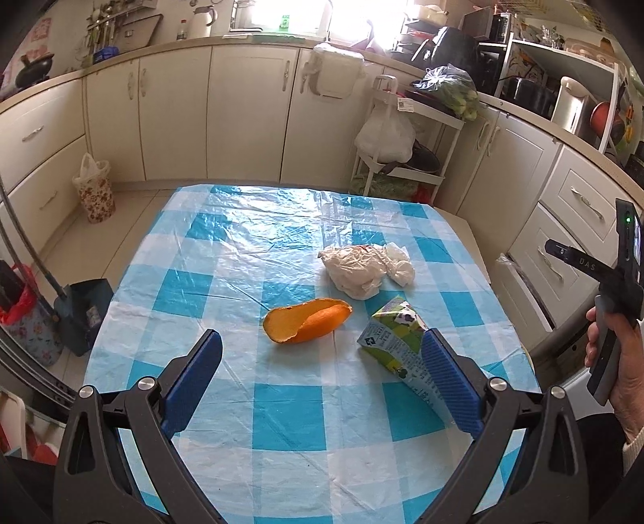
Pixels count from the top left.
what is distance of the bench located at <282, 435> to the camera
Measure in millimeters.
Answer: 151 mm
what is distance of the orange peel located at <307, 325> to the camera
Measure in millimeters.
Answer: 208 mm
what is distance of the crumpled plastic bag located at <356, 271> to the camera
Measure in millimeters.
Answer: 252 mm
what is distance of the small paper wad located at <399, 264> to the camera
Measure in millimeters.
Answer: 295 mm
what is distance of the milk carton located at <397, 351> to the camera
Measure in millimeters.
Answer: 197 mm
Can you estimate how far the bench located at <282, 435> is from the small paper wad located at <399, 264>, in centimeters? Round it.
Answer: 23 cm
